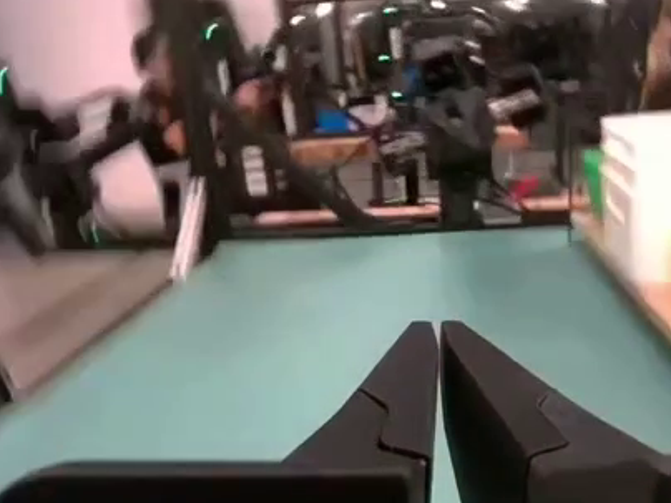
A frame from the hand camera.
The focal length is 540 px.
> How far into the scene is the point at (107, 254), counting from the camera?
about 86.3 centimeters
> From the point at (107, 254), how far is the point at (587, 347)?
about 70.7 centimeters
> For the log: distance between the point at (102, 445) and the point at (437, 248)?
about 45.0 centimeters
